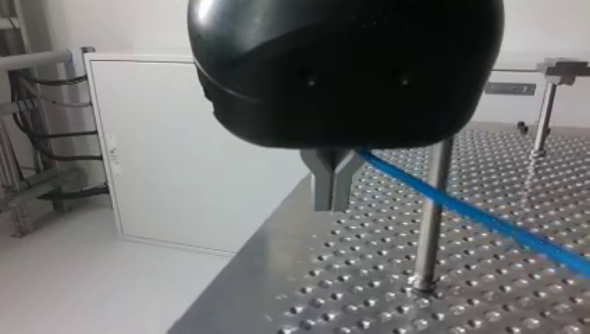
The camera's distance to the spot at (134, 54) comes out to 1.38 metres.
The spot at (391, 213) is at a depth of 0.37 metres.
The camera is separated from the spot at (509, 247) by 0.32 metres.
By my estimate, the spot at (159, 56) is 1.36 metres from the camera.
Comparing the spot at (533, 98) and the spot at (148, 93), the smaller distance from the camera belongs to the spot at (533, 98).
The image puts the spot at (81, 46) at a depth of 1.71 metres.
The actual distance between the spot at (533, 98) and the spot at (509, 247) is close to 0.89 metres.
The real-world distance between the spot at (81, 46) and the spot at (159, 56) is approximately 0.58 metres.
